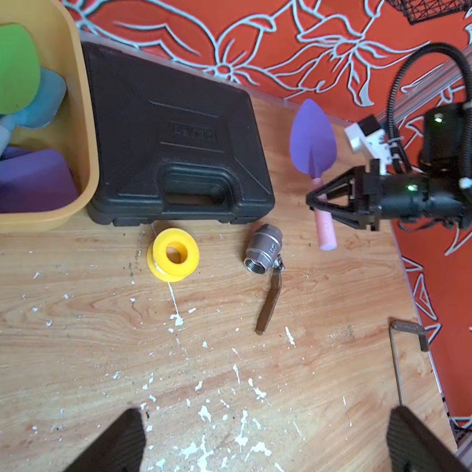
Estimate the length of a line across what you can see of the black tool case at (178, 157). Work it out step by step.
Actual span: about 18.8 cm
Edges: (176, 68), (181, 219)
Span in pixels = sqrt((181 - 176)^2 + (219 - 68)^2) = 151 px
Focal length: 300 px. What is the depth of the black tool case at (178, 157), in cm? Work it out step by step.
Depth = focal length * actual span / span in pixels = 300 * 18.8 / 151 = 37.4 cm
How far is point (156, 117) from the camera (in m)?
0.351
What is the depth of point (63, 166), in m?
0.305
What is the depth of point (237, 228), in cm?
45.5
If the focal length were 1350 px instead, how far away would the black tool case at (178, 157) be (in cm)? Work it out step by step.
Depth = focal length * actual span / span in pixels = 1350 * 18.8 / 151 = 168.1 cm
